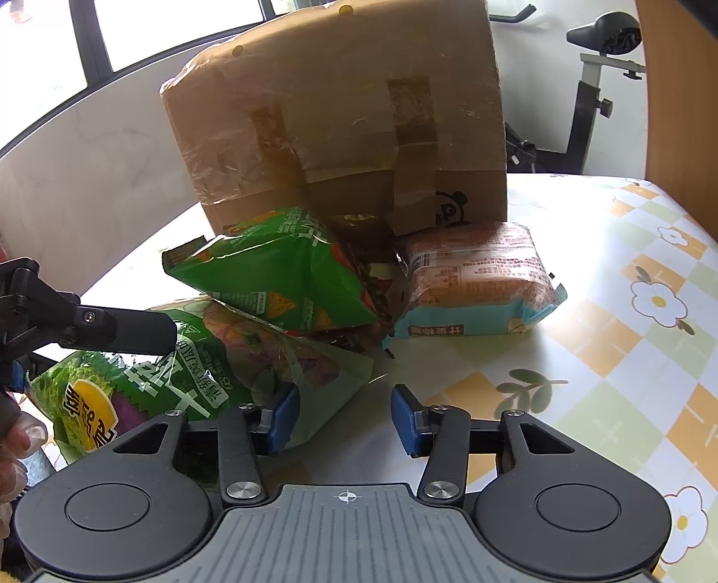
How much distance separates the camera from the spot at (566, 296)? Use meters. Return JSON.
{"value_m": 0.171}
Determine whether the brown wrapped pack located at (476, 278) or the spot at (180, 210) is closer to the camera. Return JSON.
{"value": "brown wrapped pack located at (476, 278)"}
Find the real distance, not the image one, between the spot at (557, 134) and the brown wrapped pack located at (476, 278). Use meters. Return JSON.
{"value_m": 1.192}
